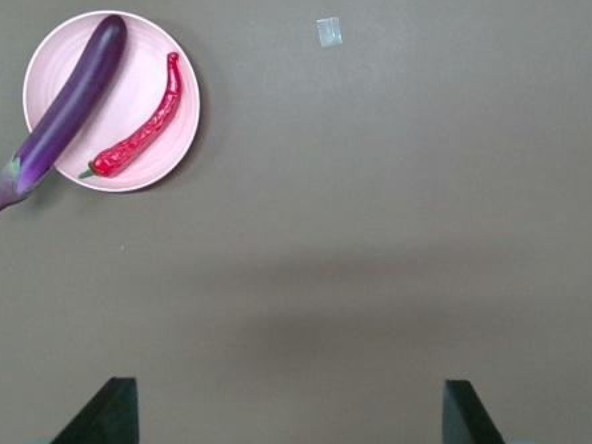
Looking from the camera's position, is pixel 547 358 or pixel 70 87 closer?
pixel 70 87

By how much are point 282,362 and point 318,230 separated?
16.8 cm

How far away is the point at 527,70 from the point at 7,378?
2.381 ft

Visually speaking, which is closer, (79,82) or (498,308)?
(79,82)

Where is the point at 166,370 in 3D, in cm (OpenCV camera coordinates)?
(-15.8, 18.0, 65.1)

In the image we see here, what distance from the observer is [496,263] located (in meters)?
0.595

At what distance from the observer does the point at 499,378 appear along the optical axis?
617mm

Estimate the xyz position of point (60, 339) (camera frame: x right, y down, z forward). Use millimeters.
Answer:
(-288, 143, 656)

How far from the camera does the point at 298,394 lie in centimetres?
64.2

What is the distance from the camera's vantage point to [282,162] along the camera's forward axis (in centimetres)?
59.7

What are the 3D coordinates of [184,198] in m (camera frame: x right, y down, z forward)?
(-0.130, -0.029, 0.614)

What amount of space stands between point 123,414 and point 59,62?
54.8 centimetres

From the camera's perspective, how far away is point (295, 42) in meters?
0.573

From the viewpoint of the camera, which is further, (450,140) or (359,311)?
(359,311)

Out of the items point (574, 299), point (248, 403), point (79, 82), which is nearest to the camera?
point (79, 82)

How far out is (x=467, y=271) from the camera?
0.599 meters

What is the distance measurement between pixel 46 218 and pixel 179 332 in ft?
0.689

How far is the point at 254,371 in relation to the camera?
0.642m

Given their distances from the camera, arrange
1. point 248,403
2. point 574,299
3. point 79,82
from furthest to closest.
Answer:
point 248,403 → point 574,299 → point 79,82

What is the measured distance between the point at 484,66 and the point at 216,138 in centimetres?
31.5

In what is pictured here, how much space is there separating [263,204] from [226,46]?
0.185 m

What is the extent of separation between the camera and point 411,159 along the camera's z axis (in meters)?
0.583

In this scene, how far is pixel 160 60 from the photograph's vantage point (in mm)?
583
